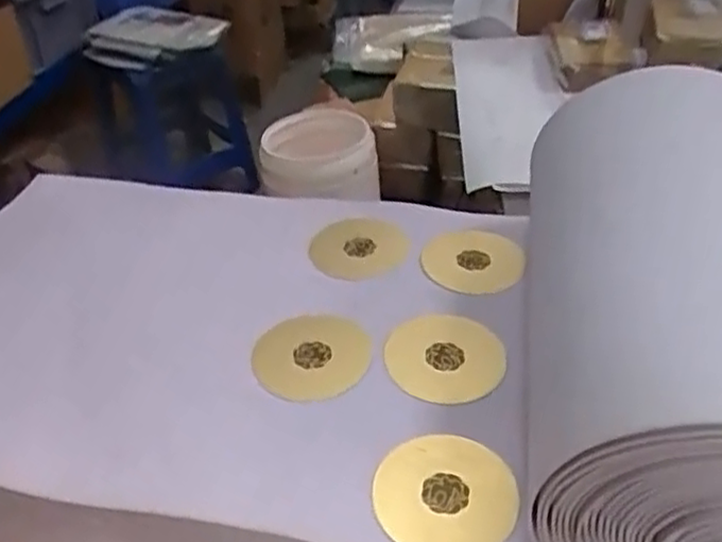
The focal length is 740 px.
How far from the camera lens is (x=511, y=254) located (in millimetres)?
446

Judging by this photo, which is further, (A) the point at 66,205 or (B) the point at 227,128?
(B) the point at 227,128

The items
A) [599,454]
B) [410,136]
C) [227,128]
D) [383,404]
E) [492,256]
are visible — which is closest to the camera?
[599,454]

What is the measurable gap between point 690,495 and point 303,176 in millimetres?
417

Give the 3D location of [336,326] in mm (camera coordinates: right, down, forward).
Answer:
(-13, 29, 388)

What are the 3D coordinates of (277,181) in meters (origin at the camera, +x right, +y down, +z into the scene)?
(-0.067, -0.072, 0.597)

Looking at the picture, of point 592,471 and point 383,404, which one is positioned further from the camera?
point 383,404

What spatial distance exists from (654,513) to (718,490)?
21mm

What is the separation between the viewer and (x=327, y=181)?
597 mm

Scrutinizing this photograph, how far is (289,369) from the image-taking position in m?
0.37

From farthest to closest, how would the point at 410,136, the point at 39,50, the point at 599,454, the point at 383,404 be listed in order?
the point at 39,50
the point at 410,136
the point at 383,404
the point at 599,454

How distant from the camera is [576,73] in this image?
1.864 ft

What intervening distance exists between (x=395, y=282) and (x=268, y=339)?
0.08m

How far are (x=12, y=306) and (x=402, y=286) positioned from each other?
0.765ft

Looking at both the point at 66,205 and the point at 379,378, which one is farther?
the point at 66,205

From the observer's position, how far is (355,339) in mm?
383

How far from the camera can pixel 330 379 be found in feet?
1.19

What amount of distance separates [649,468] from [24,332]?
0.34 metres

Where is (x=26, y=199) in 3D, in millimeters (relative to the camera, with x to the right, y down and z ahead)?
(-229, -49, 506)

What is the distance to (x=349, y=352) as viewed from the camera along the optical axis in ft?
1.23

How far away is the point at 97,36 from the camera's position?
1860mm

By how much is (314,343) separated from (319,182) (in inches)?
9.46

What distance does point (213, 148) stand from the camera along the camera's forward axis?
2356 millimetres
